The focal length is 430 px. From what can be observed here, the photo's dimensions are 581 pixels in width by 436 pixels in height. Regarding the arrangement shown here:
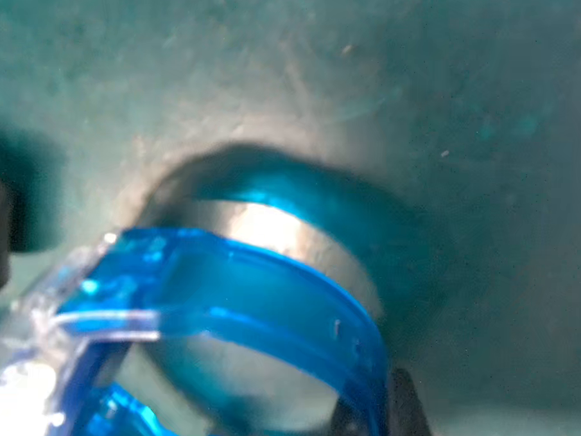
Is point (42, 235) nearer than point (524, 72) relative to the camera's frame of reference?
No

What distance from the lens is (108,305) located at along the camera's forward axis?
8.7cm

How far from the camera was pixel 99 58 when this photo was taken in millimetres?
96

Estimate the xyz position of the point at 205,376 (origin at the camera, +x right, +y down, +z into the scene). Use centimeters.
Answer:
(-2.0, 3.7, 12.0)

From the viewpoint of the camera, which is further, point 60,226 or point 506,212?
point 60,226

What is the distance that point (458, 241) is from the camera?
0.090 metres

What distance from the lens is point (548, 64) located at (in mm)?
73

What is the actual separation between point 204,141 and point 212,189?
1.0 centimetres

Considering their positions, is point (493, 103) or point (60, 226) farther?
point (60, 226)

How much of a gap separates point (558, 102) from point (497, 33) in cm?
1.7

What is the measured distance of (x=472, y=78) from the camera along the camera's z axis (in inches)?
3.04

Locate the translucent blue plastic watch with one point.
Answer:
(178, 326)

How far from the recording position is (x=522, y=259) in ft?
0.287

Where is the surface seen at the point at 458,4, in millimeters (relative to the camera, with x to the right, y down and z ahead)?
(31, -37, 73)

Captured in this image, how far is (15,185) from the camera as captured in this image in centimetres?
11.4

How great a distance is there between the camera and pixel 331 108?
0.087 meters

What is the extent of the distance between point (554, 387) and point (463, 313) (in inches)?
1.09

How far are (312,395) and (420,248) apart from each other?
4.6 cm
